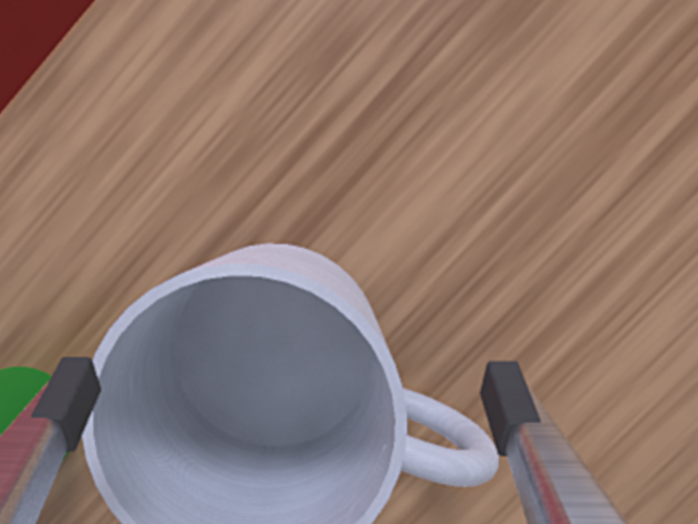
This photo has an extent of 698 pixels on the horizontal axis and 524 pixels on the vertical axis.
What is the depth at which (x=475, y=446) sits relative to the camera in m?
0.177

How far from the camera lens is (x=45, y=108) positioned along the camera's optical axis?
0.216 m

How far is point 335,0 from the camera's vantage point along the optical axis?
217mm

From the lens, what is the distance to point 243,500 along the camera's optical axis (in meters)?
0.184

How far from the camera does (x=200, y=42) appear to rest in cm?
21.6

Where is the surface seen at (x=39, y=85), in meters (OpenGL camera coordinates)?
(-0.121, 0.069, -0.216)

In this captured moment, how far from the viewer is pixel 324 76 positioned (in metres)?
0.219

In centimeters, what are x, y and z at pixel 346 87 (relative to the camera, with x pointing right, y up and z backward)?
(-0.1, 6.7, -22.0)

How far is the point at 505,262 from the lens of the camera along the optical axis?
228 millimetres

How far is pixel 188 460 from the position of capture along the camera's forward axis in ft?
0.627
